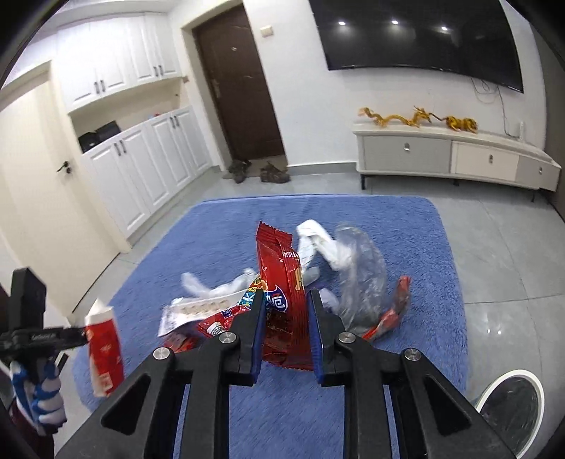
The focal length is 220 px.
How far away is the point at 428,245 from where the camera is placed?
0.921 feet

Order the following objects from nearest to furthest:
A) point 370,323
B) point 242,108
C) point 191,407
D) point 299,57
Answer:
1. point 191,407
2. point 370,323
3. point 299,57
4. point 242,108

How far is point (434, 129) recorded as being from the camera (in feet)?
3.324

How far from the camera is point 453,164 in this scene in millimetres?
1020

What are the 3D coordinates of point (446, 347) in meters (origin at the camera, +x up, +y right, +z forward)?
(-0.113, 0.169, 0.164)

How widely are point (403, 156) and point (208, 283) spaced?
1306 millimetres

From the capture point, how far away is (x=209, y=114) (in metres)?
2.144

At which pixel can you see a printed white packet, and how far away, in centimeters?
(198, 305), 24.2 centimeters

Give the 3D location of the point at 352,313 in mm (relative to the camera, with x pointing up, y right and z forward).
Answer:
(-75, 67, 208)

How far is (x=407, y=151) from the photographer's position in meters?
1.103

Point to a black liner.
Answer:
[512,406]

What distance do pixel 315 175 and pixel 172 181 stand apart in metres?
1.443

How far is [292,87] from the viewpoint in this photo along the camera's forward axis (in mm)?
1322

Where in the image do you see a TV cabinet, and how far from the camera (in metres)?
(459,159), 0.980 metres

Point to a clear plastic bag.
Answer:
[360,275]

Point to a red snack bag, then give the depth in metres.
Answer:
[283,282], 0.101 metres

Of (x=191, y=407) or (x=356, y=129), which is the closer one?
(x=191, y=407)

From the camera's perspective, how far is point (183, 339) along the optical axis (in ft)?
0.730

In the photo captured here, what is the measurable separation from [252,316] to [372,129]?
136.9cm

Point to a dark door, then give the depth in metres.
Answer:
[237, 88], 1.989 metres

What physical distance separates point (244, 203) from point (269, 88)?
4.562ft

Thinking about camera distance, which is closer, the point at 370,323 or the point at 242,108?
the point at 370,323

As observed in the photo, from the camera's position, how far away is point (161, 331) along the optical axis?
0.219m
